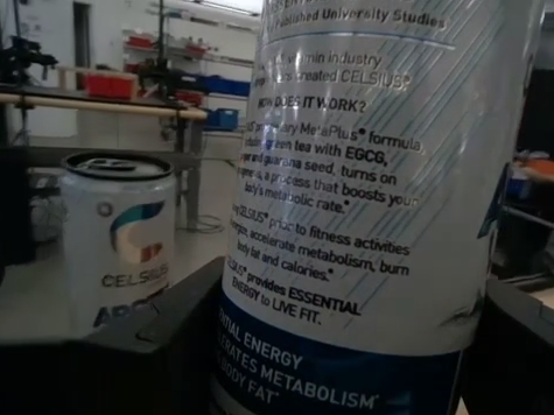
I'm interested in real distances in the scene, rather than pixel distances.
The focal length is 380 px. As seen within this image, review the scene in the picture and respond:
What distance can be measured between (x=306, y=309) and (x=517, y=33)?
0.201 feet

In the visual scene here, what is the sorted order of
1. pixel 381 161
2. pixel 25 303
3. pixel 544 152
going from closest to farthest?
1. pixel 381 161
2. pixel 25 303
3. pixel 544 152

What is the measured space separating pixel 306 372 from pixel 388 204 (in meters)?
0.03

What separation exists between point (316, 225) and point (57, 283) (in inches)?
88.70

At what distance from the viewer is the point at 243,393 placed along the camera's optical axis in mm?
71

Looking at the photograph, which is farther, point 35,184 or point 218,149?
point 218,149

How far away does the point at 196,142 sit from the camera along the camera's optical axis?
2.62m

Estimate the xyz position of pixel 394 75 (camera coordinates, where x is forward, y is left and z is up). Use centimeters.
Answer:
(6.1, -2.0, 2.2)

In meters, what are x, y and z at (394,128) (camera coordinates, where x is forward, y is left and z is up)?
(0.062, -0.020, 0.013)

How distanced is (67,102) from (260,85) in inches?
85.47

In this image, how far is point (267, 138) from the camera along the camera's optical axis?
7.2 centimetres

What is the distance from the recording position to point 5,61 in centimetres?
203.7

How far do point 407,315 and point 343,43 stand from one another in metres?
0.05

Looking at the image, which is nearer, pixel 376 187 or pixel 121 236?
pixel 376 187

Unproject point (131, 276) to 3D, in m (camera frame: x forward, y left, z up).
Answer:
(0.204, 0.076, -0.037)

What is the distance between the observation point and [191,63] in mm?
4869

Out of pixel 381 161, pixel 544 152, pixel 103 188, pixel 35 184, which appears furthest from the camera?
pixel 544 152

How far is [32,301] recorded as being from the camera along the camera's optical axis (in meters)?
1.83

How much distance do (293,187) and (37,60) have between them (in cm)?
256.3

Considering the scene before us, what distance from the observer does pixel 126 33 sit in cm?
463.7

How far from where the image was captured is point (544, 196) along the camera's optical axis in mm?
2897

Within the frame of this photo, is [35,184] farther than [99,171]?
Yes

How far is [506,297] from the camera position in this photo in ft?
0.25
